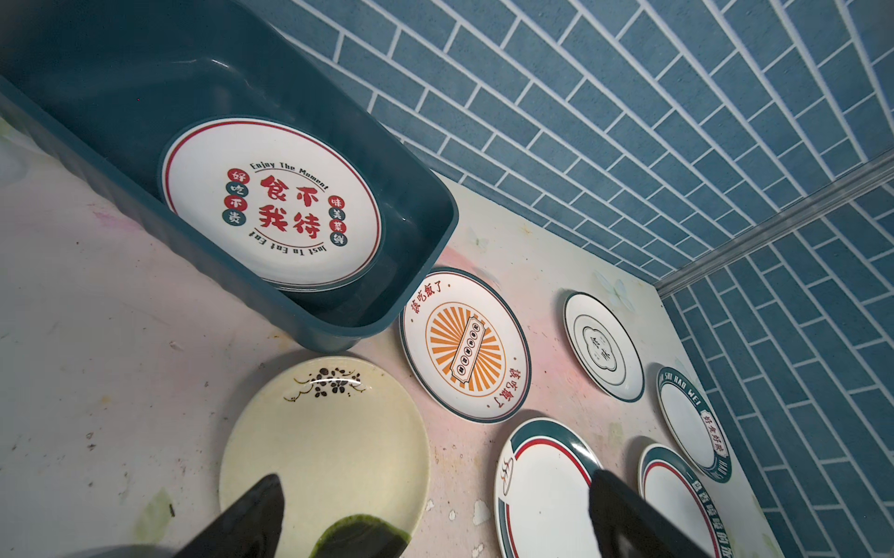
To be level with the dark teal plastic bin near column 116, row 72, the gripper must still advance 12 inches.
The dark teal plastic bin is positioned to the gripper's left.
The left/right displacement of the cream plate near column 330, row 427 relative to the tool tip is 3 inches left.
The sideways and vertical offset from the gripper's axis to the top plate near column 259, row 184 is 7 inches left and 2 inches up.
The tool-frame vertical offset from the gripper line to the dark teal plastic bin comes out to 5 inches up.
Only counting the approach direction, the top plate near column 259, row 184 is forward of the fingertip plane by 11 inches.
